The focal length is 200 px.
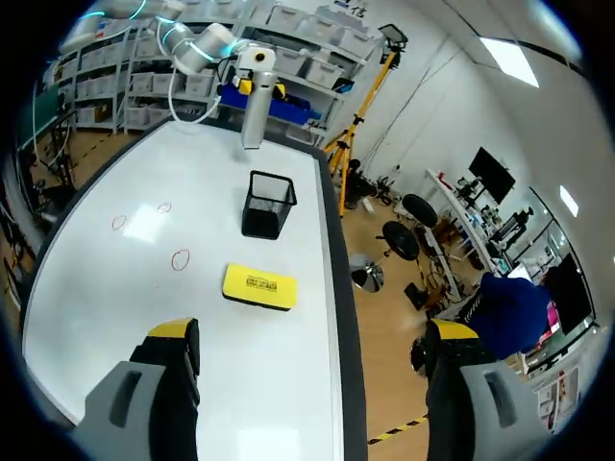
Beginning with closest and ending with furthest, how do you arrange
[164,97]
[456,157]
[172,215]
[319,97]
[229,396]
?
[229,396], [172,215], [164,97], [319,97], [456,157]

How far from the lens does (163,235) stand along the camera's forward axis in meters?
0.28

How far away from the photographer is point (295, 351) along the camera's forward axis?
0.856 ft

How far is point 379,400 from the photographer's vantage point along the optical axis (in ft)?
2.97

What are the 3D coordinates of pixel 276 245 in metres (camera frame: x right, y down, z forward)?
(-0.068, 0.019, 0.378)

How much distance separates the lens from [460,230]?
112.33 inches

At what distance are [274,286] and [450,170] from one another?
3535mm

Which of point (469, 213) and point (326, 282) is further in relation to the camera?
point (469, 213)

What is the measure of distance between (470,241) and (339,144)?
286.6cm

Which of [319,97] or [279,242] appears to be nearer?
[279,242]

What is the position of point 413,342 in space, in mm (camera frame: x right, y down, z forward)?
(806, 855, 1308)

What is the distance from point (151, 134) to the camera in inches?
16.98

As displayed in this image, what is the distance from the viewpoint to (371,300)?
4.705ft

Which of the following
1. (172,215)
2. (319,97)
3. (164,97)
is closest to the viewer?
(172,215)

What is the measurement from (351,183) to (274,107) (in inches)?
41.14

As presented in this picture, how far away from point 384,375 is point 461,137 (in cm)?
327.9

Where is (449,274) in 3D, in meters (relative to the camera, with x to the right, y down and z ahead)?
(1.490, 0.425, 1.820)

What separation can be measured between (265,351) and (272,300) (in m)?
0.08

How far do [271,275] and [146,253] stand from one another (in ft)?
0.71

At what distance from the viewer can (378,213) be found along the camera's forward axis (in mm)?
2326

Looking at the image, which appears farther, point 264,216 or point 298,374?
point 264,216

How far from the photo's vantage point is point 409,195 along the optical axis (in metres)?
1.31

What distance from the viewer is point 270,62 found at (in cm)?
33.7
